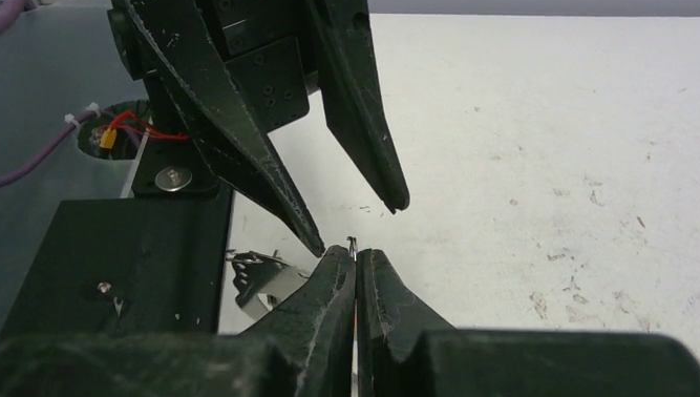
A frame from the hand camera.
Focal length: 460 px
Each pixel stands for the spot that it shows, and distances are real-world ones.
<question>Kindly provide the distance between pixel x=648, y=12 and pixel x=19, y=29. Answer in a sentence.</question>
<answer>The vector from pixel x=648, y=12 to pixel x=19, y=29 has a length of 90.0 cm.</answer>
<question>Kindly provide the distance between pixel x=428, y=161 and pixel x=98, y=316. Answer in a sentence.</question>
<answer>The vector from pixel x=428, y=161 to pixel x=98, y=316 has a length of 29.5 cm.</answer>
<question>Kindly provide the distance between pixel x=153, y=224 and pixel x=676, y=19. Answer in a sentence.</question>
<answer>The vector from pixel x=153, y=224 to pixel x=676, y=19 has a length of 77.6 cm.</answer>
